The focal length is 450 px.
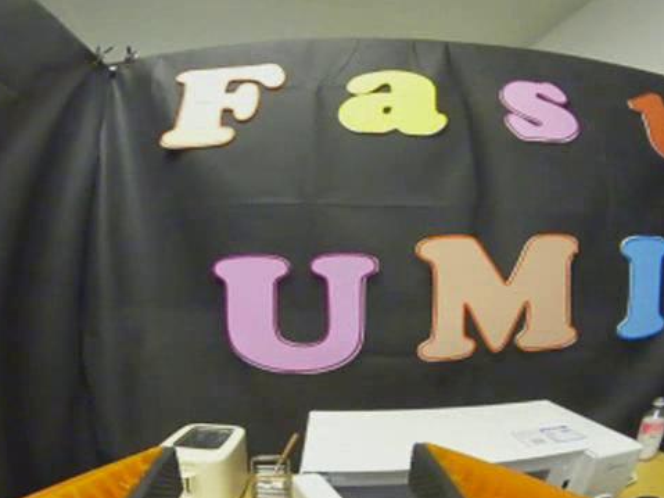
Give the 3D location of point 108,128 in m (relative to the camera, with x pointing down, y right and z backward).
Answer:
(-0.295, -0.456, -0.807)

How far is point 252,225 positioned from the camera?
77.6 cm

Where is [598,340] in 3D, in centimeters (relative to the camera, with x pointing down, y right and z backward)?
(18.8, 52.4, -73.6)

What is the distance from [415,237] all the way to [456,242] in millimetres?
76

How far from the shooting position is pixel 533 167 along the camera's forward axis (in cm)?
77.2

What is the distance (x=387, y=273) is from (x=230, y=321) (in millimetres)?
292

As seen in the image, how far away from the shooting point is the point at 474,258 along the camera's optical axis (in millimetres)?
758

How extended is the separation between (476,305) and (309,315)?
0.970 feet

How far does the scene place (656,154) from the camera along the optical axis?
77.0 centimetres

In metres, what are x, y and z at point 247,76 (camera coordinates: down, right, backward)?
(-0.390, -0.160, -0.806)

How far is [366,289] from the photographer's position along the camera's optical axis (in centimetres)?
75.8

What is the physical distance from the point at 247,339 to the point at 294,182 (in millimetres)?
328

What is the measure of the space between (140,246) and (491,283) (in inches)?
25.59

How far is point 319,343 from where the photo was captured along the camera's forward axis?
0.751m

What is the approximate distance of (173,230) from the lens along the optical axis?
0.780 m

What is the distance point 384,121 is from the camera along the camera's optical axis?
0.790 m

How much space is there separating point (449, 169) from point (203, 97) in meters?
0.498

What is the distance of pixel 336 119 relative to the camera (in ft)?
2.596
